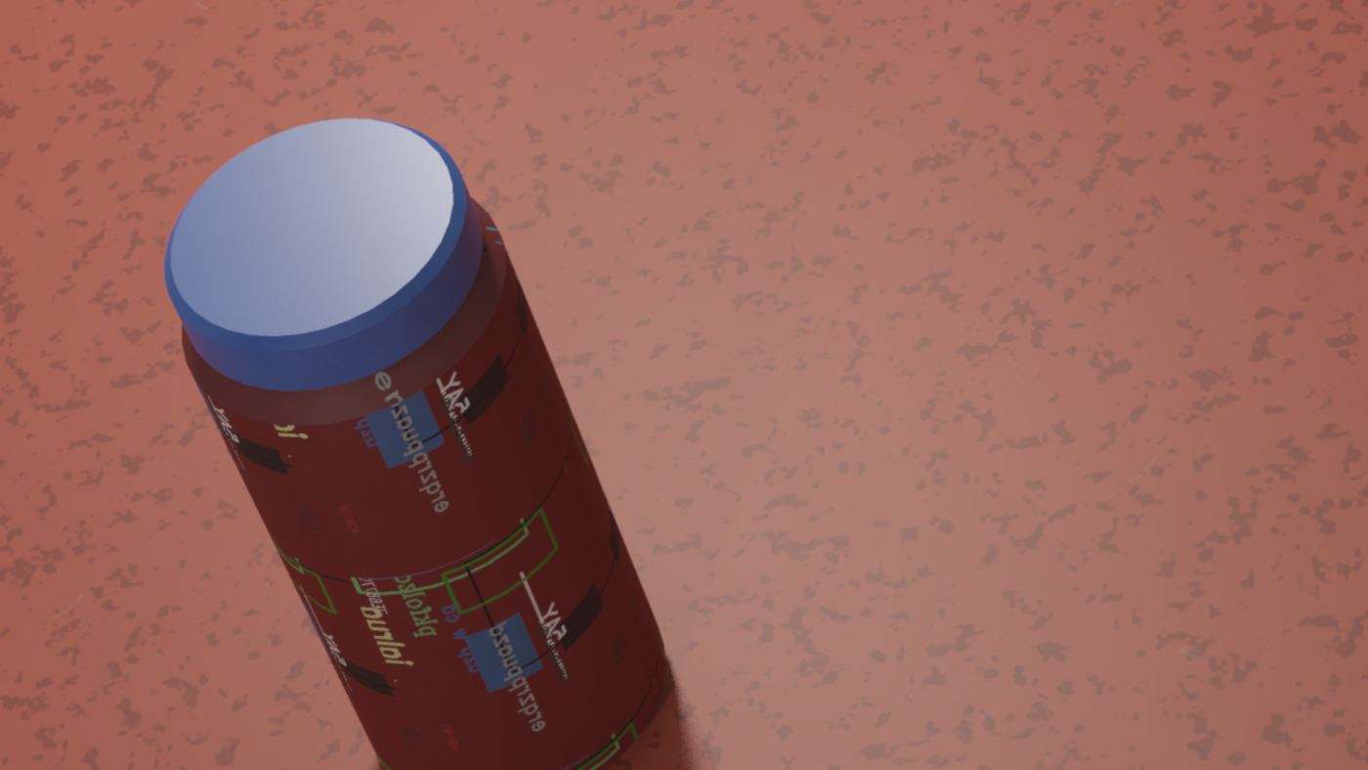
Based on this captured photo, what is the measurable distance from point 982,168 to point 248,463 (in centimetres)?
22.8

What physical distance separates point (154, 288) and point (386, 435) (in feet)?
0.761

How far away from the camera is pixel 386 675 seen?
37.56 inches

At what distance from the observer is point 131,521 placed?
107.1 centimetres

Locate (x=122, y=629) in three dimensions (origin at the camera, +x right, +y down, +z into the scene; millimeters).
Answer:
(-122, 53, 1050)

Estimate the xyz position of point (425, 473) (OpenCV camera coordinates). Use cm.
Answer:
(-4.8, 1.7, 90.8)

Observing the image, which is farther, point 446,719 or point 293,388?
point 446,719

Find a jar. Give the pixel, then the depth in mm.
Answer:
(413, 452), 904 mm

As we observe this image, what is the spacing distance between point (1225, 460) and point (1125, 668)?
5.6 centimetres

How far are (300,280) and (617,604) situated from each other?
0.113 meters

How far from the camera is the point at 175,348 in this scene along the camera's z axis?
43.46 inches

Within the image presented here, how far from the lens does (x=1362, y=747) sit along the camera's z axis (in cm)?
94.7

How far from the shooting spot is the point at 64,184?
1.150 metres

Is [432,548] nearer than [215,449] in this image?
Yes

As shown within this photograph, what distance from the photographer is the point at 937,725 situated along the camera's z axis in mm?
976

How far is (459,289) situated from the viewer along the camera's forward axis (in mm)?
896

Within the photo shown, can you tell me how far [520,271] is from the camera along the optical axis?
1.093 meters

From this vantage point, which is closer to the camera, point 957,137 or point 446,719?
point 446,719
